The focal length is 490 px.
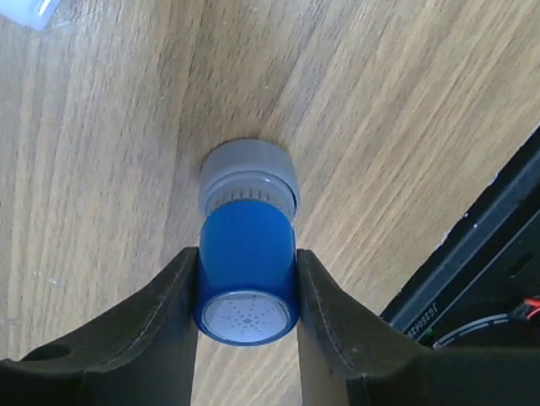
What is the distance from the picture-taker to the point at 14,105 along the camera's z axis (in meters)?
0.141

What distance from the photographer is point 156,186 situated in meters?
0.167

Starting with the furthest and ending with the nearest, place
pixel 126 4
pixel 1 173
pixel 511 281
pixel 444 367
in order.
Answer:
pixel 511 281
pixel 1 173
pixel 126 4
pixel 444 367

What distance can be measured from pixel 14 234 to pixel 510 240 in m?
0.197

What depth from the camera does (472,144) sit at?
0.175 metres

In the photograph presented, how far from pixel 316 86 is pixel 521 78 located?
69 millimetres

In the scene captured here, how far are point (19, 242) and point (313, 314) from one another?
12.7cm

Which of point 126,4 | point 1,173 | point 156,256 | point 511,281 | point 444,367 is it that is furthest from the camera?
point 511,281

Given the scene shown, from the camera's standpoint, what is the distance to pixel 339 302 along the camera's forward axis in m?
0.099

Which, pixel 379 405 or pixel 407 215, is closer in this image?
pixel 379 405

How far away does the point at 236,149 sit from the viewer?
0.512 feet

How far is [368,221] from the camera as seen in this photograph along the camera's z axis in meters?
0.193

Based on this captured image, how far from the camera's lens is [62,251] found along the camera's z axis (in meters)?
0.180

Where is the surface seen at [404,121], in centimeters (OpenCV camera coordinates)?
(4.5, -2.7, 16.4)

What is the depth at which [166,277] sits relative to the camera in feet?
0.378

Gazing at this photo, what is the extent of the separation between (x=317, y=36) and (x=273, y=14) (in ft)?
0.048

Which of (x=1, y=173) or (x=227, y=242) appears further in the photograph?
(x=1, y=173)

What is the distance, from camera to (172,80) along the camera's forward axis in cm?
14.3

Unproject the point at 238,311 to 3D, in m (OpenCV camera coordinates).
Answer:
(-0.008, 0.027, 0.123)

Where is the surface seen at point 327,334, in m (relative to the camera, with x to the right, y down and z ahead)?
(0.010, 0.022, 0.083)

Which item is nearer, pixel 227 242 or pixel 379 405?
pixel 379 405

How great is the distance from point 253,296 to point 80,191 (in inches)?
3.13

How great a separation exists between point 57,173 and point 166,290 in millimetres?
76
